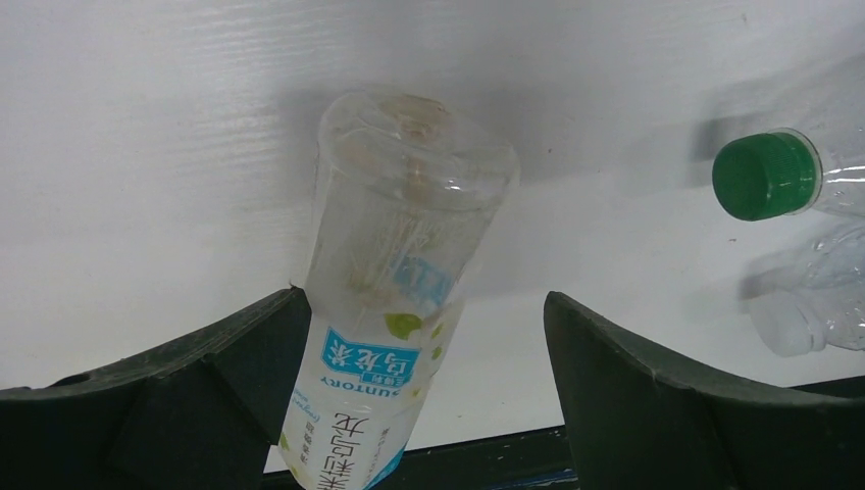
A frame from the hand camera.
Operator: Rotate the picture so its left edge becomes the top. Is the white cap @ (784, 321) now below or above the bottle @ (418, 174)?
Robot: Below
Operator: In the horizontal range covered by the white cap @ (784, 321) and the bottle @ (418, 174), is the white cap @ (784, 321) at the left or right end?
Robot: Right
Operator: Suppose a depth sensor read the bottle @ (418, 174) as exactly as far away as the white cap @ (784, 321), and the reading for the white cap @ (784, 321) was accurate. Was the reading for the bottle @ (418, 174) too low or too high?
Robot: Too high
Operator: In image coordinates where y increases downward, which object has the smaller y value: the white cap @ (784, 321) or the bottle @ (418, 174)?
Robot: The bottle
